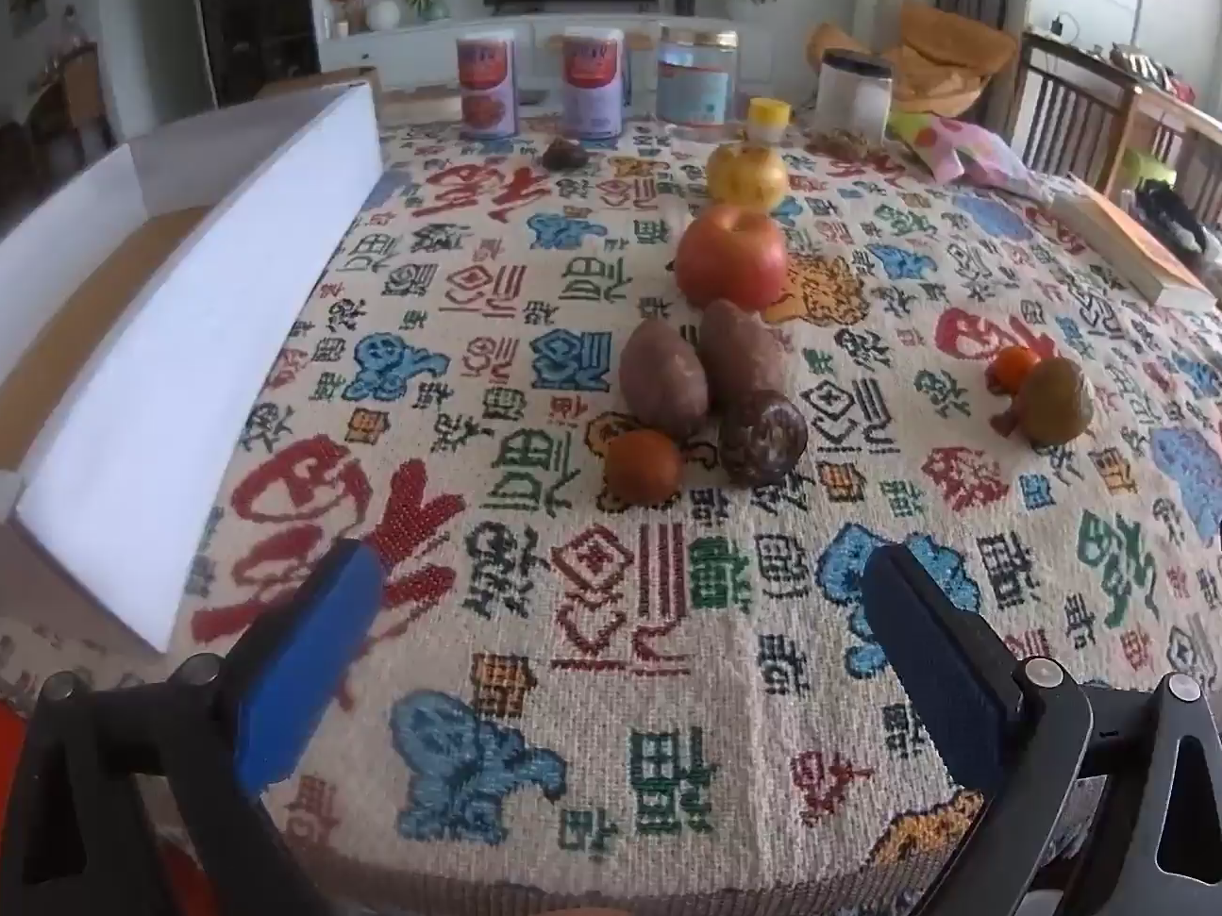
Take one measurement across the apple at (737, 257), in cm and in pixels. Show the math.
True size ≈ 6.3 cm
Edges: (677, 253), (786, 261)
Apparent size = sqrt((786 - 677)^2 + (261 - 253)^2) = 109 px
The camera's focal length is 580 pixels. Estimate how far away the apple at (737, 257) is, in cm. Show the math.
Depth = focal length * true size / apparent size = 580 * 6.3 / 109 = 33.5 cm
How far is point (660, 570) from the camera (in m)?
0.22
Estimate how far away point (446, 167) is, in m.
0.53
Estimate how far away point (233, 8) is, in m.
2.23
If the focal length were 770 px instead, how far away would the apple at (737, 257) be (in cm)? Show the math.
Depth = focal length * true size / apparent size = 770 * 6.3 / 109 = 44.5 cm
